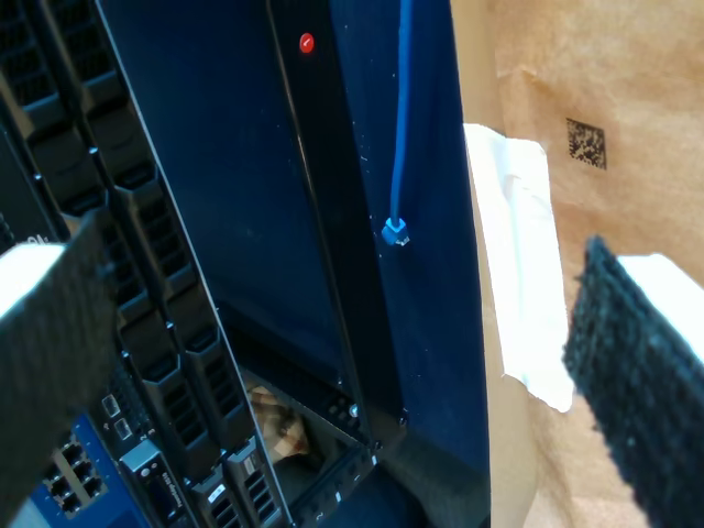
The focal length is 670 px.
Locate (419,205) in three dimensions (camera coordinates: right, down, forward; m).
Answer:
(0.038, -0.036, 0.432)

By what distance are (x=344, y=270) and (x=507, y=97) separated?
0.211 metres

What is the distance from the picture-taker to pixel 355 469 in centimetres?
57.3

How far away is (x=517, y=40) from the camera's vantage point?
0.900 ft

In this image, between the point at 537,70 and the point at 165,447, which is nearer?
the point at 537,70

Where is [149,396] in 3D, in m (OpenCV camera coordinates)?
(-0.116, 0.074, 0.371)

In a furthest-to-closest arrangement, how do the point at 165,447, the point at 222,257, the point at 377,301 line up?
the point at 222,257 → the point at 377,301 → the point at 165,447

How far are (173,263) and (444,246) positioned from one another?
17.4 centimetres

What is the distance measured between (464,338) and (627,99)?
24.9 centimetres

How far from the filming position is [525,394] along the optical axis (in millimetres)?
399

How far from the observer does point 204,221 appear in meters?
0.667

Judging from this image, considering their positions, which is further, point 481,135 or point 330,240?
point 330,240

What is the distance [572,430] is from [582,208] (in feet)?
0.477

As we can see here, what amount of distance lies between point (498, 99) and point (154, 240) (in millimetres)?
181

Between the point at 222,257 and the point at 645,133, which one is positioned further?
the point at 222,257

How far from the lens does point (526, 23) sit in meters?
0.267

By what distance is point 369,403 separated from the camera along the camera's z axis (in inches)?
21.63

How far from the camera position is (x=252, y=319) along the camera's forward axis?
2.319ft

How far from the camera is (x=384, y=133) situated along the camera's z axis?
417 mm

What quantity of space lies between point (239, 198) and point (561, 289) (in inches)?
12.83

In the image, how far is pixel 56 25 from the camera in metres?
0.284

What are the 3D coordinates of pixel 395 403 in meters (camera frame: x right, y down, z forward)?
(0.030, 0.121, 0.572)

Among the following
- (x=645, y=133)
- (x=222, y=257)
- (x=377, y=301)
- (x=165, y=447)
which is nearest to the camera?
(x=645, y=133)
